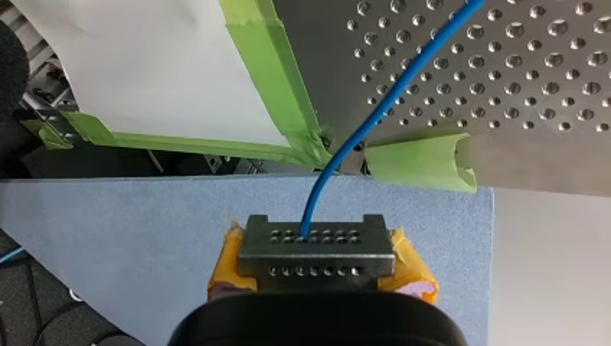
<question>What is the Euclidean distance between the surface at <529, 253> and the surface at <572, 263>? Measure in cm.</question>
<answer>5.1 cm.</answer>
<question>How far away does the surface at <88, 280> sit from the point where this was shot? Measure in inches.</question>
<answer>27.0 in.</answer>
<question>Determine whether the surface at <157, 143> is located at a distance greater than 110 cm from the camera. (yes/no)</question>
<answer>No.</answer>
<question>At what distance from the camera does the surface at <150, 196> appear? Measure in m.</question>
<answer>0.480 m.</answer>
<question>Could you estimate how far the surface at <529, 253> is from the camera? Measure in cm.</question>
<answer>56.3 cm.</answer>
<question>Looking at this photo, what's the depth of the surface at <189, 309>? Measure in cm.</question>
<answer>66.8 cm.</answer>
